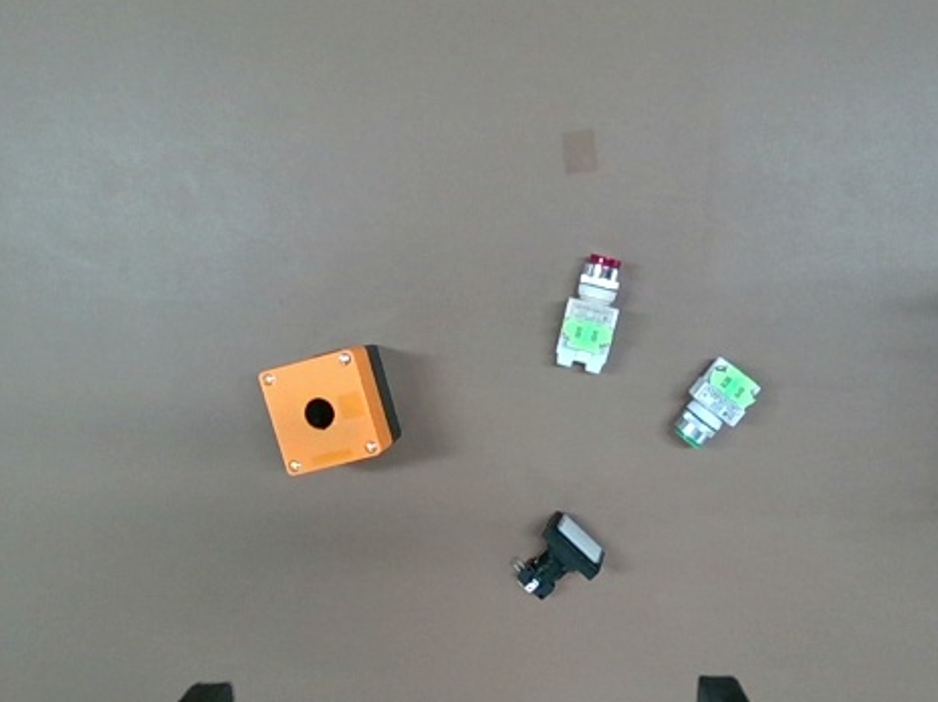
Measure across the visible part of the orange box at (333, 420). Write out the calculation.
Real span ≈ 7.6 cm
Opposite edges: (317, 358), (345, 463)
Apparent span = √((345 - 317)² + (463 - 358)²) = 109 px
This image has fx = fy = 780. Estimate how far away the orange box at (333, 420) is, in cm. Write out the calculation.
Distance = focal length × real span / apparent span = 780 × 7.6 / 109 = 54.4 cm
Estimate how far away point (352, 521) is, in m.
0.624
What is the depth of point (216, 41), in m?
0.578
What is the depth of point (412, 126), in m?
0.575
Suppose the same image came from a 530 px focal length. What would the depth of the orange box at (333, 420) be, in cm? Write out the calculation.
Distance = focal length × real span / apparent span = 530 × 7.6 / 109 = 37.0 cm
